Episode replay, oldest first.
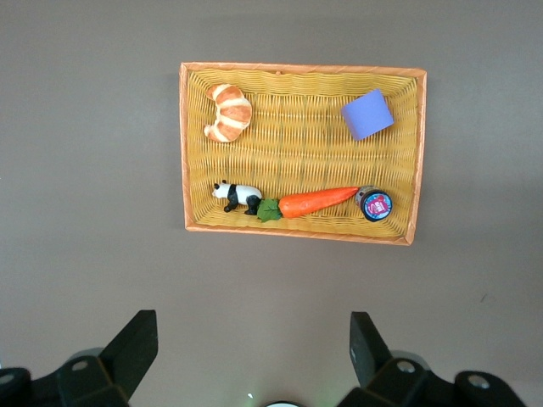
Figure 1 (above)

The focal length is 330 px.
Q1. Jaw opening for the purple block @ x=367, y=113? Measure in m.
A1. 0.07 m

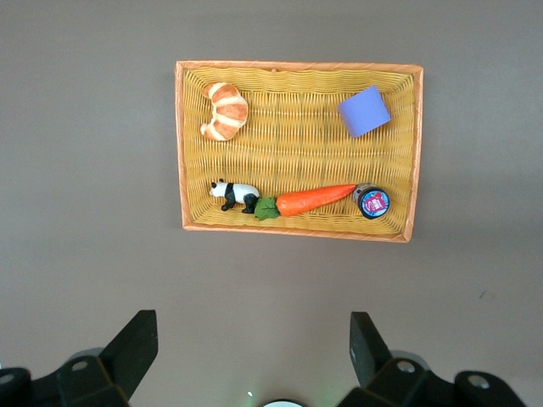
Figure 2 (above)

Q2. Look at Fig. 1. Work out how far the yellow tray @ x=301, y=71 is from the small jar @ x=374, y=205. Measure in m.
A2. 0.24 m

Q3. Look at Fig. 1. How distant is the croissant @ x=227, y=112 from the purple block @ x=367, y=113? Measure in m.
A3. 0.23 m

